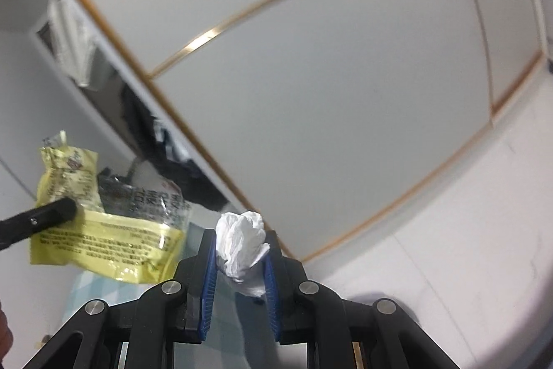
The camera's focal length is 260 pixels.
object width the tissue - 22 mm
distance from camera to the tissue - 108 mm
